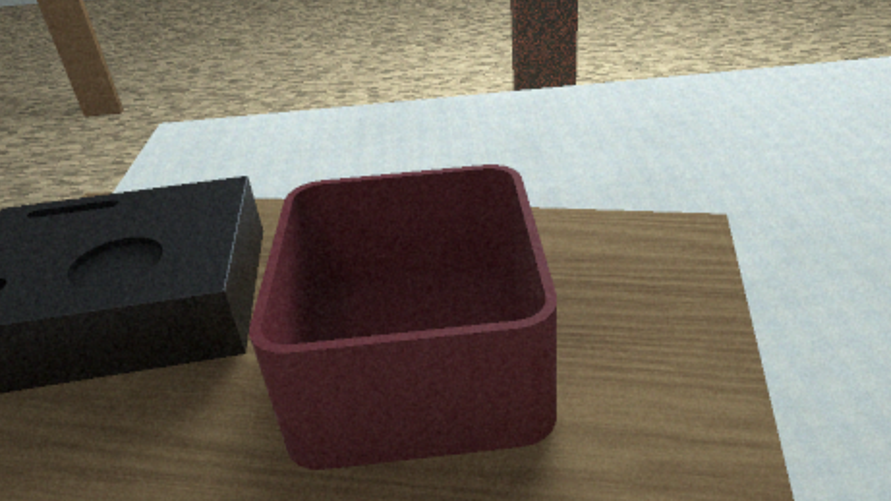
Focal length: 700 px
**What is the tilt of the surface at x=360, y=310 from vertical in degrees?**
90°

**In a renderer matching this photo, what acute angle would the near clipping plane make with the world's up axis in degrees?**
34°

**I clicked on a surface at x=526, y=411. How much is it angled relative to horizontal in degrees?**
90°

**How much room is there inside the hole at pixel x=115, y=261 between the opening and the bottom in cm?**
0.4 centimeters

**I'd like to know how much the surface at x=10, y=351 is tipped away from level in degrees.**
90°

